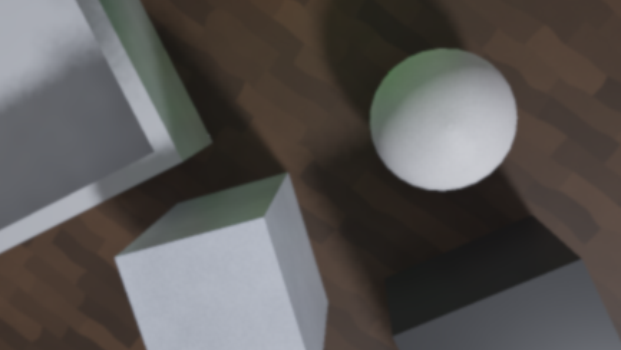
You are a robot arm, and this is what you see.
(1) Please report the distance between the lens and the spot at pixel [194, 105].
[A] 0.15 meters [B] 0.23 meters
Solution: [B] 0.23 meters
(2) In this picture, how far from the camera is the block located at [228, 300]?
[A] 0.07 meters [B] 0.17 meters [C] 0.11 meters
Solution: [B] 0.17 meters
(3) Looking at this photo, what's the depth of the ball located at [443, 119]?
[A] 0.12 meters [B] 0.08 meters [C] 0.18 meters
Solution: [C] 0.18 meters
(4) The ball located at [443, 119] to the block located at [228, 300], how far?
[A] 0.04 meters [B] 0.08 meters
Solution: [B] 0.08 meters
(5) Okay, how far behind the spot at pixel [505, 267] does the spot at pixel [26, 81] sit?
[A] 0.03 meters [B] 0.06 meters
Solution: [A] 0.03 meters
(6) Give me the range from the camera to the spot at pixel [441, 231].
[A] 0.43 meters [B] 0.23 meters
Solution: [B] 0.23 meters
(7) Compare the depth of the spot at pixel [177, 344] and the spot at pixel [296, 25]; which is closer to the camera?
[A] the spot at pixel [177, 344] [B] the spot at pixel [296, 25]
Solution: [A] the spot at pixel [177, 344]
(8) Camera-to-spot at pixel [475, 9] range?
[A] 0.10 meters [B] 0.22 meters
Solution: [B] 0.22 meters
